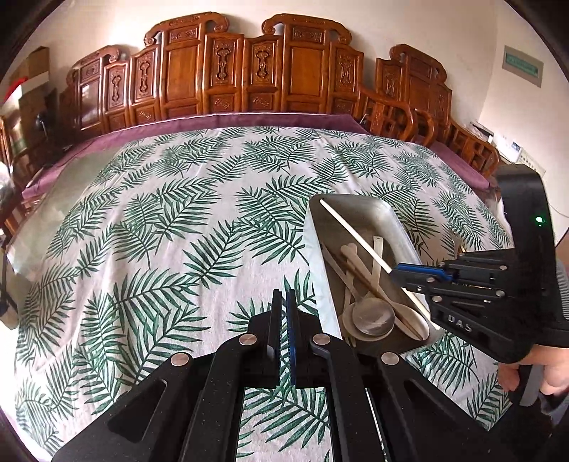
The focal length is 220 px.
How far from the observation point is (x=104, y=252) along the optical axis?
246mm

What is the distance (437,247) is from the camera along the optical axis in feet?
1.021

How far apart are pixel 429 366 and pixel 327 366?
0.214 m

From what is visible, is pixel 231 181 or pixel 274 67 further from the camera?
pixel 274 67

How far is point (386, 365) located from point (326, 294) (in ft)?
0.423

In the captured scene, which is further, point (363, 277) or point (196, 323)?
point (363, 277)

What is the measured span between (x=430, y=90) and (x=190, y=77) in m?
1.571

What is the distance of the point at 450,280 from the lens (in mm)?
146

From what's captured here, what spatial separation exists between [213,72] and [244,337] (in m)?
1.324

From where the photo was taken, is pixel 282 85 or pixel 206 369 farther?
pixel 282 85

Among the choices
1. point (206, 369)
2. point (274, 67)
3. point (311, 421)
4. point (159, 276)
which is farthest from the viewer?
point (274, 67)

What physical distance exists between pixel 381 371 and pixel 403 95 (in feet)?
5.262

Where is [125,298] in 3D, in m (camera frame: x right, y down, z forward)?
(-0.192, 0.068, 0.208)

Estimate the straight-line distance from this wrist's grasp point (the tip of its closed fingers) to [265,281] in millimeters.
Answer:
120

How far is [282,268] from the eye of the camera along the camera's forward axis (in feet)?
0.862

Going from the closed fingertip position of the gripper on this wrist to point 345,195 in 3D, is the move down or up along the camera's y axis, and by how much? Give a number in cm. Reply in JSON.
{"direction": "up", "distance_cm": 9.8}

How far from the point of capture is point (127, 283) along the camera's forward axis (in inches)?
8.75

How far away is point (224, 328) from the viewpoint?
0.676 feet

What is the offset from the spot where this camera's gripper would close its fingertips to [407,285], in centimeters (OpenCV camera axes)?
(11.1, 0.5, 4.0)

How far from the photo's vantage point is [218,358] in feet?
0.224

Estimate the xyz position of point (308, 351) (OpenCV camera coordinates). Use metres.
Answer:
(0.009, 0.042, 0.077)

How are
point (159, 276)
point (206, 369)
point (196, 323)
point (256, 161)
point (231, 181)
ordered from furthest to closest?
point (256, 161)
point (231, 181)
point (159, 276)
point (196, 323)
point (206, 369)

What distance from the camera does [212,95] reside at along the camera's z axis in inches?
38.37

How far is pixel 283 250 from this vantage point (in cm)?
28.2

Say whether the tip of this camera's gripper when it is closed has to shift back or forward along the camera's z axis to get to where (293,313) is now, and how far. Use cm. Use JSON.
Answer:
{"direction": "back", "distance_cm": 3.4}

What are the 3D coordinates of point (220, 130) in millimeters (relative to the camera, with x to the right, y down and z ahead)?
(-180, -316, 546)

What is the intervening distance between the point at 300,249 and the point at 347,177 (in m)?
0.220
